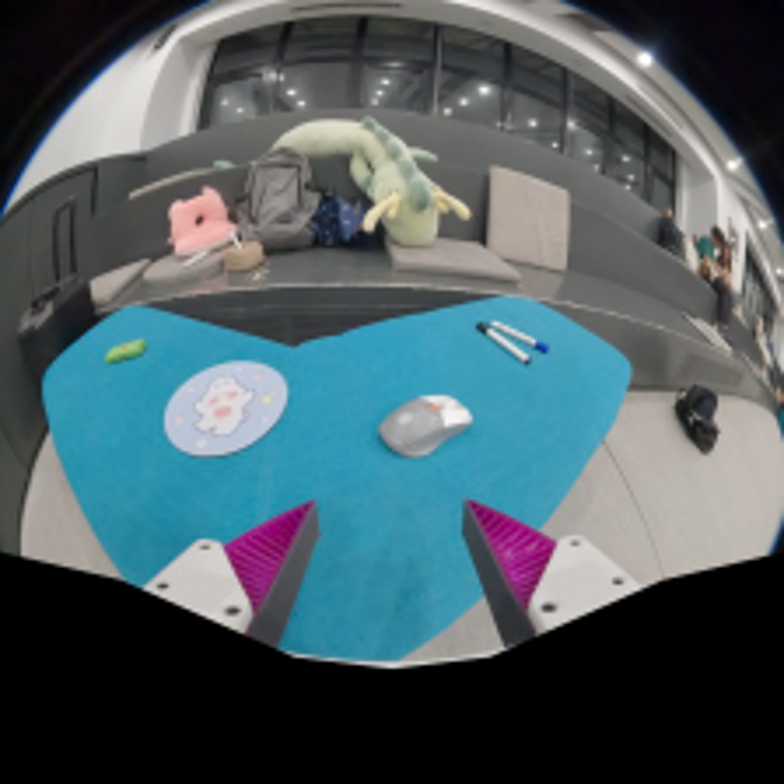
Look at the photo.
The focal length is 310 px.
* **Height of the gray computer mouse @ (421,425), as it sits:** 43 mm.
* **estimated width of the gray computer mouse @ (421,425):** 59 mm.
